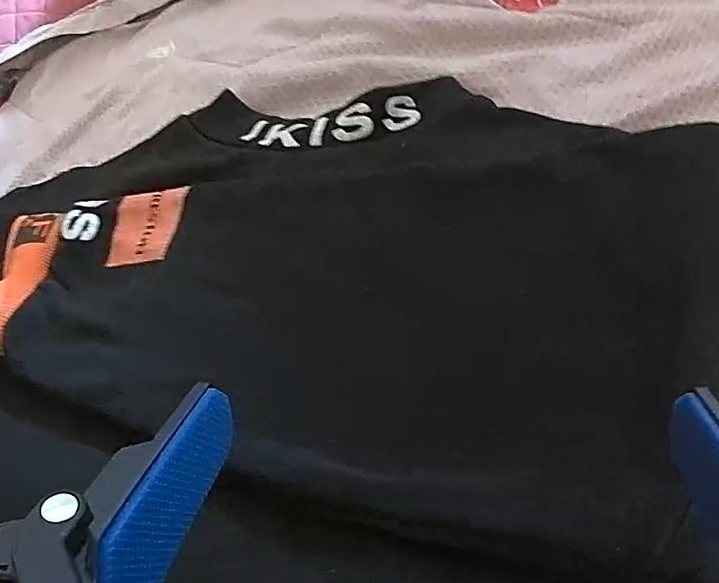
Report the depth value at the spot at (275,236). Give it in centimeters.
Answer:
22.7
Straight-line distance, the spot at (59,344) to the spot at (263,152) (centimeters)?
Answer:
13.6
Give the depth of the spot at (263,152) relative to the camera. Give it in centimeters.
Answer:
26.8
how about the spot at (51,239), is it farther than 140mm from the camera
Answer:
yep
